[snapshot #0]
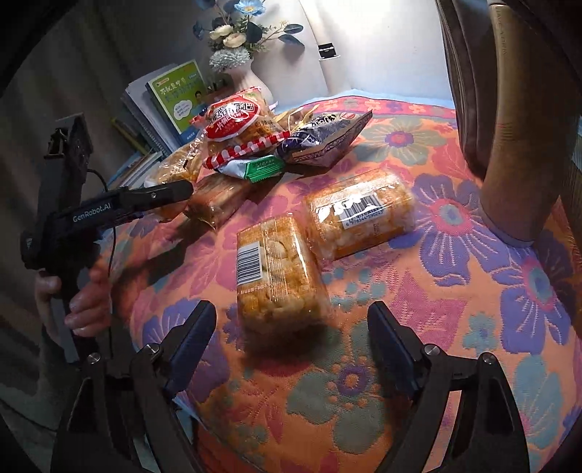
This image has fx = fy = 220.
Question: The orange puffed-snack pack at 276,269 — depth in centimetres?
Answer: approximately 12.7 cm

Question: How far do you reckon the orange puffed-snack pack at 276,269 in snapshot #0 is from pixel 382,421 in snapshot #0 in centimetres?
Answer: approximately 10.6 cm

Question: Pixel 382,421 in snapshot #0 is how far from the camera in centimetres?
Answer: approximately 8.0 cm

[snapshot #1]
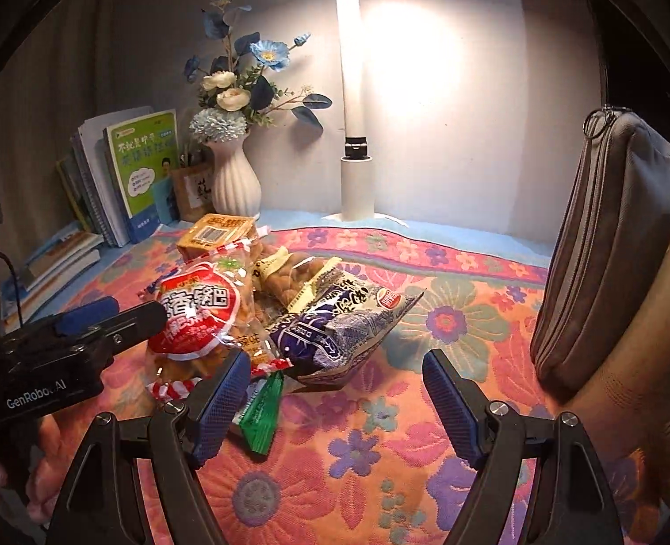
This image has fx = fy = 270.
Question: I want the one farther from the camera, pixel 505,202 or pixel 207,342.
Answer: pixel 505,202

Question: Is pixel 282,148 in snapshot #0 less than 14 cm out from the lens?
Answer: no

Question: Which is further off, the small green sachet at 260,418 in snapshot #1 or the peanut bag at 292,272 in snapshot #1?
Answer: the peanut bag

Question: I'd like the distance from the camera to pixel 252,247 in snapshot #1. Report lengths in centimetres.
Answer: approximately 24.3 cm

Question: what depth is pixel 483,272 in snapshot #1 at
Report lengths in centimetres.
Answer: approximately 28.6 cm

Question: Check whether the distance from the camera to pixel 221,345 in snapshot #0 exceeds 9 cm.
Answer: yes

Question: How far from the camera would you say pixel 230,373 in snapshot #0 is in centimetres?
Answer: approximately 12.7 cm

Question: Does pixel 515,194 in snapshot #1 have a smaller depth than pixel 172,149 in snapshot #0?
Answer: yes

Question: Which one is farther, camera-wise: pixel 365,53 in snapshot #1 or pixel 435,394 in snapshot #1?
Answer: pixel 365,53 in snapshot #1

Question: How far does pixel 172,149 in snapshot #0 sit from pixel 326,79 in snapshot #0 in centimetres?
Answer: approximately 49.2 cm

